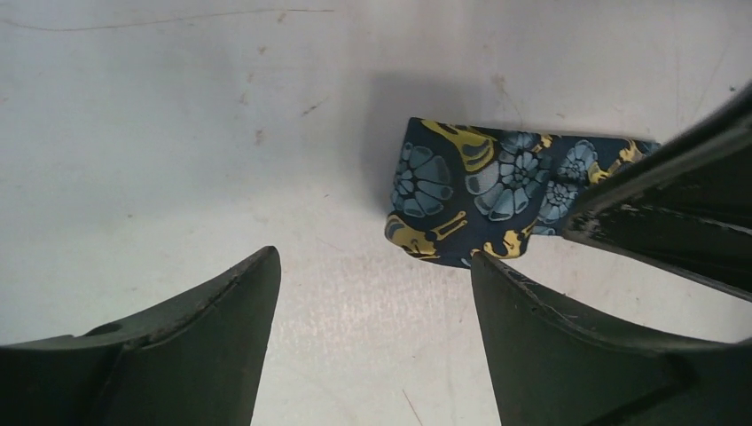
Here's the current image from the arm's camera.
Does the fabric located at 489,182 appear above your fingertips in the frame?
yep
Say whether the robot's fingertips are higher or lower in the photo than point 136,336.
higher
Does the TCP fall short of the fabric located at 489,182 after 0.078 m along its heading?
nope
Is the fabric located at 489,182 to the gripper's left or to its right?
right
